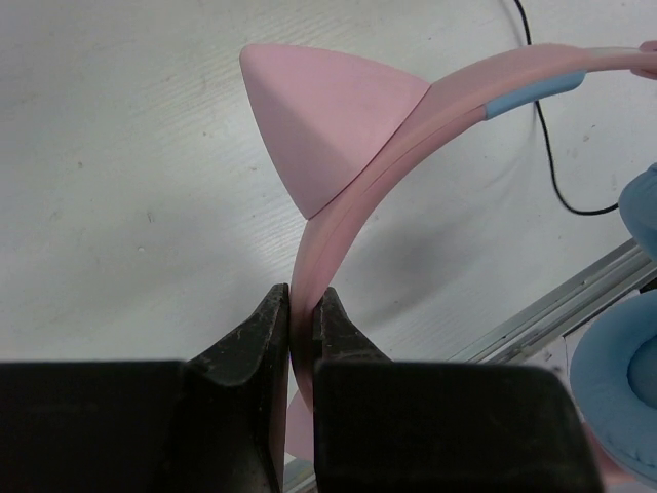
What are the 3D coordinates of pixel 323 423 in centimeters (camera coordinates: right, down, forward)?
(0.0, 1.3, 3.1)

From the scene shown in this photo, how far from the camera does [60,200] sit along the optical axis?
0.220m

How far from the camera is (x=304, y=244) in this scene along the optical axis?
117 mm

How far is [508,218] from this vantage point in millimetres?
312

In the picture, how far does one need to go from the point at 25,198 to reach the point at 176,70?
0.107m

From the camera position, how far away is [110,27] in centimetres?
21.1

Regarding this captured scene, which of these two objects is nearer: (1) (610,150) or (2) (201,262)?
(2) (201,262)

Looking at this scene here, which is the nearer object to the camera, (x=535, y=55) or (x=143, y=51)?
(x=535, y=55)

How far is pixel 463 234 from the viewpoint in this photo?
30.3 centimetres

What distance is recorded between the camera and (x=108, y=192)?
0.742 ft

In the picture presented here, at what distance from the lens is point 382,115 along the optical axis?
0.100 meters

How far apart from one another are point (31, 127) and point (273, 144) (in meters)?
0.170

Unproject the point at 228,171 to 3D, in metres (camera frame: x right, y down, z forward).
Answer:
(-0.056, -0.048, 0.243)

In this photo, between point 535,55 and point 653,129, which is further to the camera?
point 653,129

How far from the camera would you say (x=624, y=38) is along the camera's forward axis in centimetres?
31.1

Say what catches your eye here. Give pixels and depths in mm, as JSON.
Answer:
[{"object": "pink headband", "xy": [345, 196], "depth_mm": 105}]

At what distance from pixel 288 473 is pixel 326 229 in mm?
266

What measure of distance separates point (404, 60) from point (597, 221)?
8.72 inches
